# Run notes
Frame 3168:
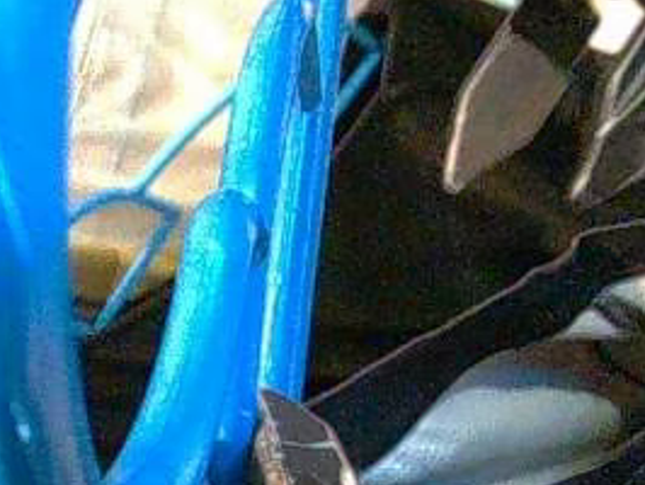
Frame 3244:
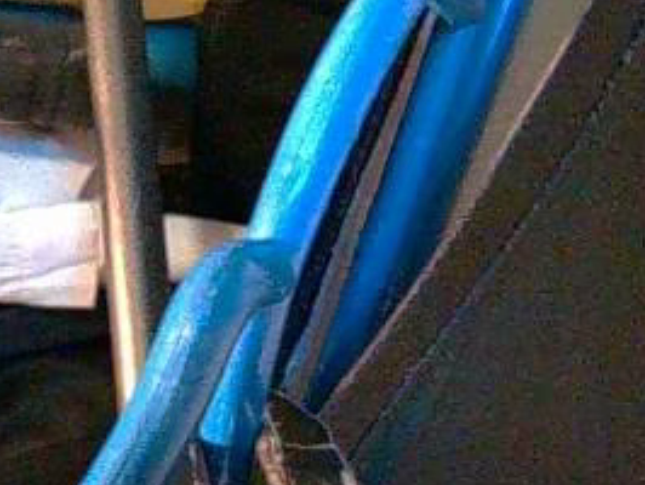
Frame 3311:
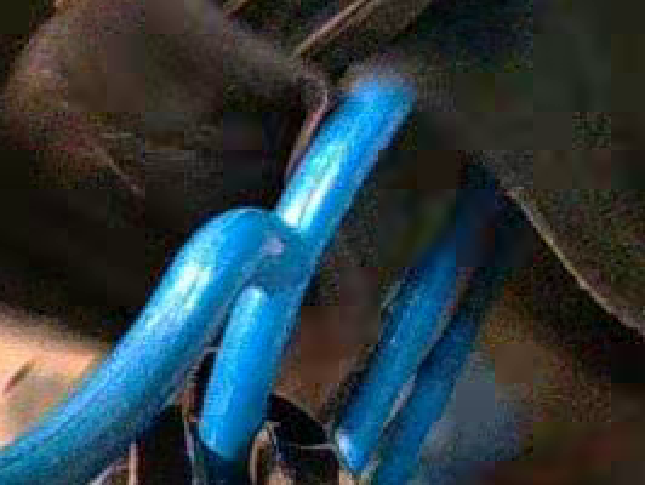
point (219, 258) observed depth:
83 mm
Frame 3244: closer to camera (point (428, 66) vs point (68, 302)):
point (428, 66)
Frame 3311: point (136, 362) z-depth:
79 mm
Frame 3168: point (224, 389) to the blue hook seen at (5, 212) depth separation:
29 mm
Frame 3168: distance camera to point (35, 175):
54 mm
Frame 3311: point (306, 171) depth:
94 mm
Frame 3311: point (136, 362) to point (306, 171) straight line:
26 mm
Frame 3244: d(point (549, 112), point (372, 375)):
37 mm
